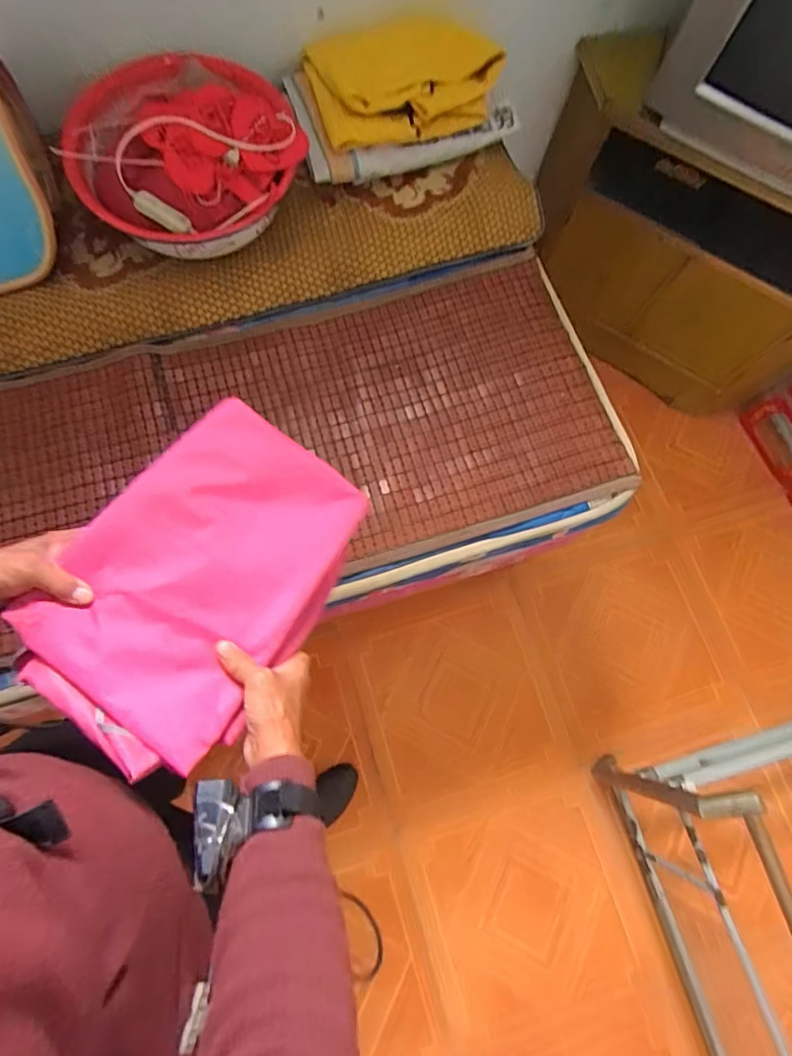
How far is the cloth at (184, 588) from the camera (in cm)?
55.6
